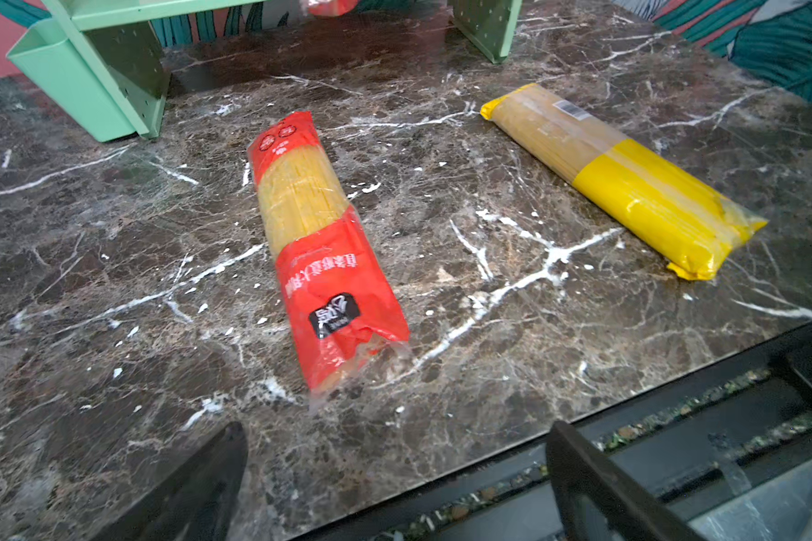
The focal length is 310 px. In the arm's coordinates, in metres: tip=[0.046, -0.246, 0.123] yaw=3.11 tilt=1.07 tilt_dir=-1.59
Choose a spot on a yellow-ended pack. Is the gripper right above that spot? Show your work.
Yellow-ended pack: at (689, 221)
Where the gripper would land: (393, 465)
Gap right in the picture ~ 0.243 m
Gap up in the picture ~ 0.153 m
Picture right, in the arm's axes = (cos(yaw), sin(yaw)) = (cos(3.11), sin(3.11)) = (-1.000, 0.032)
Picture up, in the arm's axes = (-sin(yaw), cos(yaw)) = (-0.032, -1.000)
Move = gap right * picture right + gap up * picture up = 0.243 * (-1.000, 0.032) + 0.153 * (-0.032, -1.000) = (-0.248, -0.145) m
New position = tip + move = (0.046, -0.246) + (-0.248, -0.145) = (-0.202, -0.391) m
Length of the move = sqrt((-0.248)**2 + (-0.145)**2) = 0.287 m
Lined up (within 0.02 m)? 0.287 >= 0.02, so no
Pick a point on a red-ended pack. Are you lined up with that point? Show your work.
Red-ended pack: at (339, 297)
Where the gripper would land: (393, 465)
Gap right in the picture ~ -0.036 m
Gap up in the picture ~ 0.090 m
Picture right, in the arm's axes = (cos(yaw), sin(yaw)) = (cos(3.11), sin(3.11)) = (-1.000, 0.032)
Picture up, in the arm's axes = (-sin(yaw), cos(yaw)) = (-0.032, -1.000)
Move = gap right * picture right + gap up * picture up = -0.036 * (-1.000, 0.032) + 0.090 * (-0.032, -1.000) = (0.033, -0.091) m
New position = tip + move = (0.046, -0.246) + (0.033, -0.091) = (0.079, -0.337) m
Length of the move = sqrt(0.033**2 + (-0.091)**2) = 0.097 m
Lined up (within 0.02 m)? 0.097 >= 0.02, so no
